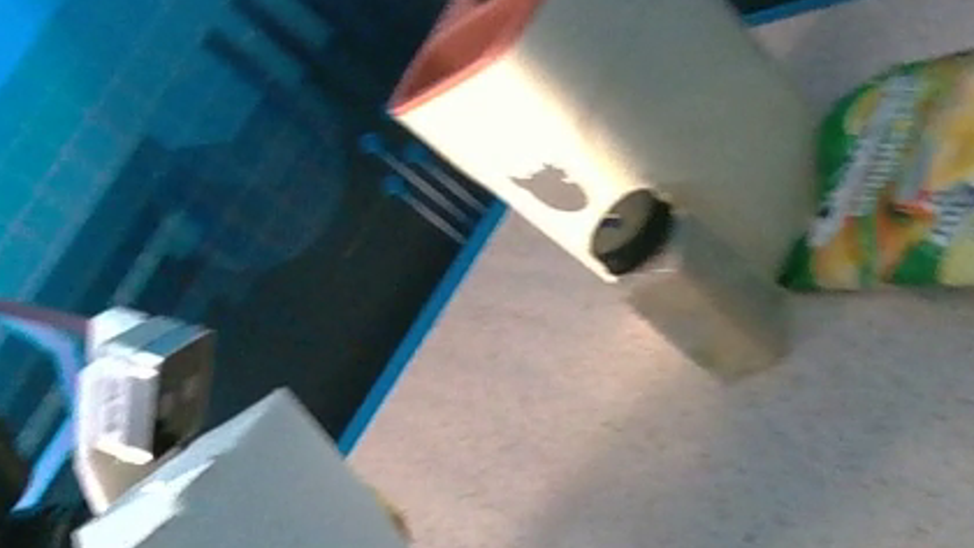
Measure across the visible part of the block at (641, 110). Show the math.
True span ≈ 14.8 cm
Edges: (529, 219), (736, 19)
Apparent span = √((736 − 529)² + (219 − 19)²) = 288 px
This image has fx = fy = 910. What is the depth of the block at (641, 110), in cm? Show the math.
Depth = focal length × true span ÷ apparent span = 910 × 14.8 ÷ 288 = 46.8 cm
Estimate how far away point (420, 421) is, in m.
0.744
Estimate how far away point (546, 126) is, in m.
0.438
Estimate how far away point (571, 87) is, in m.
0.422
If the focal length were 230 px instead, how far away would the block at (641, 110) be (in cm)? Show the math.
Depth = focal length × true span ÷ apparent span = 230 × 14.8 ÷ 288 = 11.8 cm
